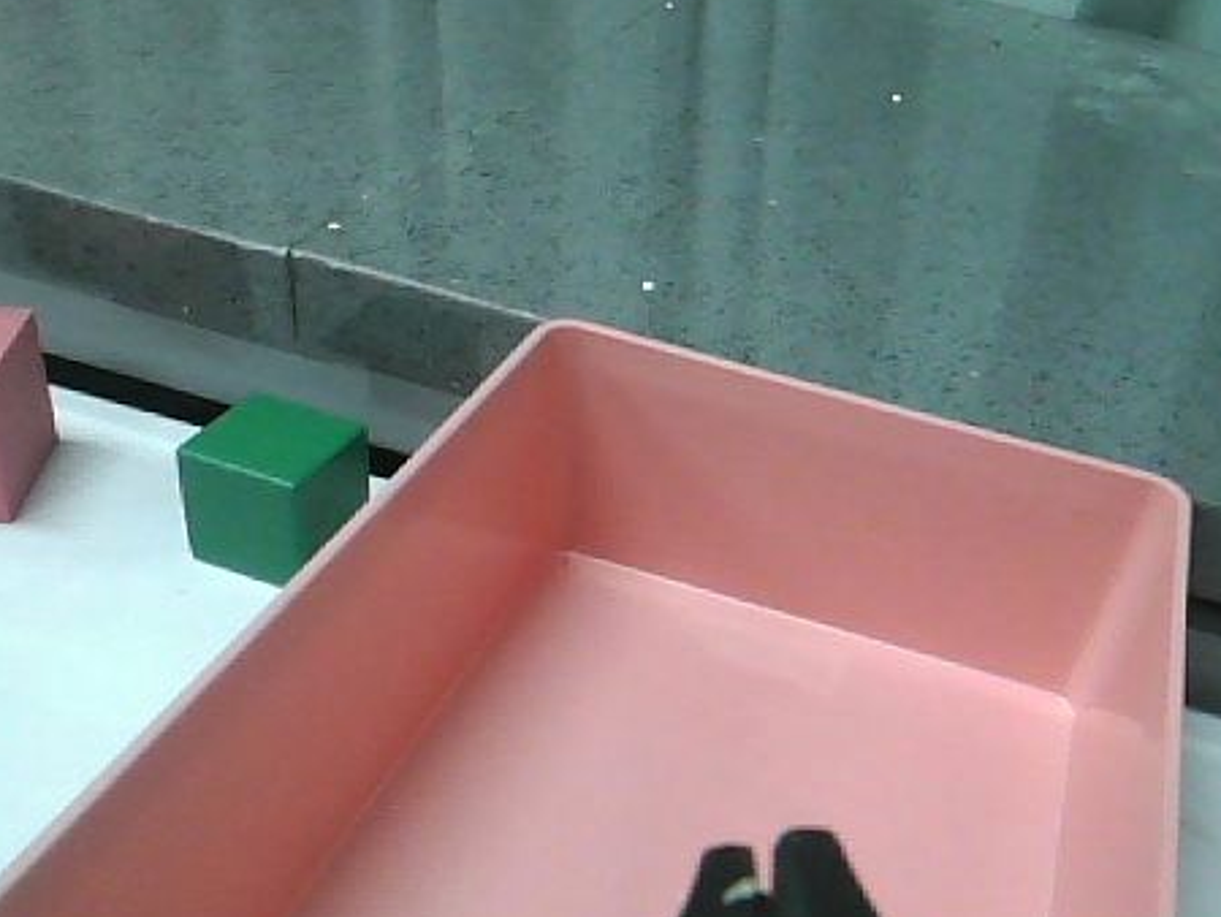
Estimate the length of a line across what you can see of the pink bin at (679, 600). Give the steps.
Actual size ≈ 26.8 cm
Edge pixels: (84, 795), (1175, 777)
Apparent size = √((1175 − 84)² + (795 − 777)²) = 1091 px
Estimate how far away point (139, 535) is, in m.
0.52
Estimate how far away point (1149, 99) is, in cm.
84.1
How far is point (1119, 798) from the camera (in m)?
0.40
